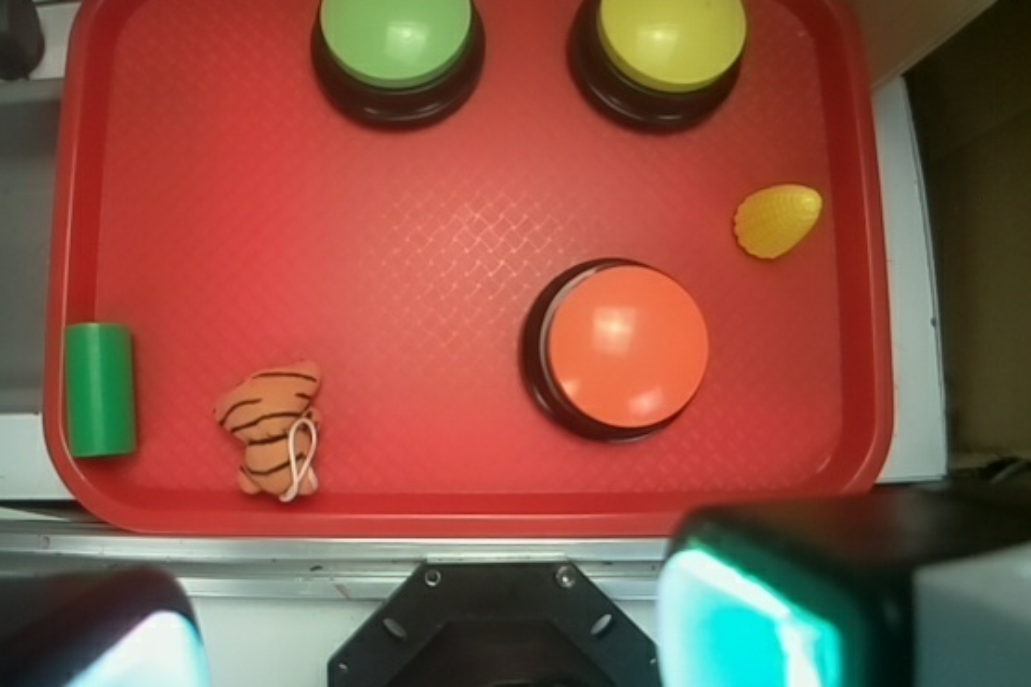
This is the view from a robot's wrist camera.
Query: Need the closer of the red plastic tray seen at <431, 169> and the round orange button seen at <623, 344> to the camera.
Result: round orange button
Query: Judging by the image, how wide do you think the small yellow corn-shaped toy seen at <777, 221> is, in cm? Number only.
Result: 4.0
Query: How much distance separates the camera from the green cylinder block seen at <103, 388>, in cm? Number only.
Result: 27.5
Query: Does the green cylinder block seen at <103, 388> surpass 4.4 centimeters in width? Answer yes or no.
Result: No
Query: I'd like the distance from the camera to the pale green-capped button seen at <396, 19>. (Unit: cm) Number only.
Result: 27.4
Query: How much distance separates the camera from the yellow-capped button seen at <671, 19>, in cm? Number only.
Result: 27.0
